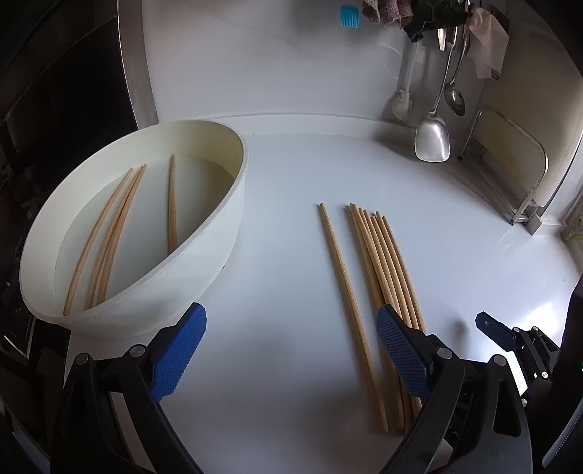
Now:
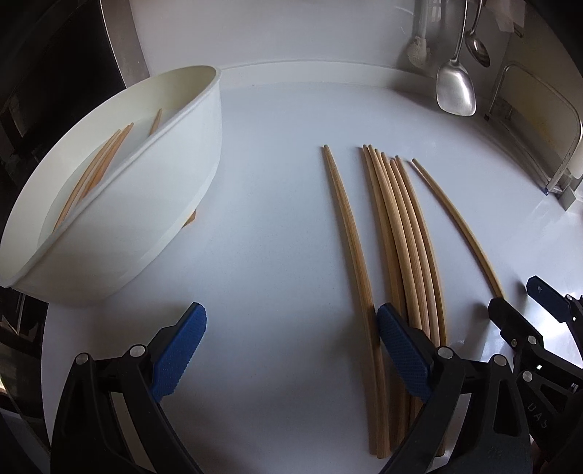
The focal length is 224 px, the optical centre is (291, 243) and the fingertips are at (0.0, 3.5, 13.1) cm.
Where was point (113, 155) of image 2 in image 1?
[133, 196]
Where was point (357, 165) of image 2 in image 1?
[345, 222]
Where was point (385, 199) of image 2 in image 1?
[369, 252]
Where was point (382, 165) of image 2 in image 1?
[365, 221]
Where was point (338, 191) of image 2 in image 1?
[333, 244]
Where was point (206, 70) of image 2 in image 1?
[223, 130]
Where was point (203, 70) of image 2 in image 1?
[219, 128]
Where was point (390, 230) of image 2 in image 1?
[377, 279]
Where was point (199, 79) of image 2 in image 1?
[214, 134]
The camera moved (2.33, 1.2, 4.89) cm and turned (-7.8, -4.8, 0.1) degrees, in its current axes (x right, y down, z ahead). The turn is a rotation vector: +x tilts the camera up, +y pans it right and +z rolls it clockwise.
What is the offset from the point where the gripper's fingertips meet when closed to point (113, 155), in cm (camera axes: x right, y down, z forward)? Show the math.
Match in image 1: (133, 196)
Lens distortion: too large to triangulate
Depth: about 18.2 cm
Right of the camera: about -20.4 cm
Down from the camera: about -10.2 cm
Offset = (right, down, depth) - fingertips = (-20.4, -10.2, 18.2) - (0.0, 3.5, 13.1) = (-20.4, -13.7, 5.1) cm
Is that point where the fingertips would close? no
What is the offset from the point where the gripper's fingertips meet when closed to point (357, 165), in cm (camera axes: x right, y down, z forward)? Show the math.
Match in image 1: (345, 222)
Lens distortion: too large to triangulate
Depth: about 17.8 cm
Right of the camera: about 5.7 cm
Down from the camera: about -6.7 cm
Offset = (right, down, depth) - fingertips = (5.7, -6.7, 17.8) - (0.0, 3.5, 13.1) = (5.7, -10.2, 4.7) cm
Is that point where the fingertips would close? no
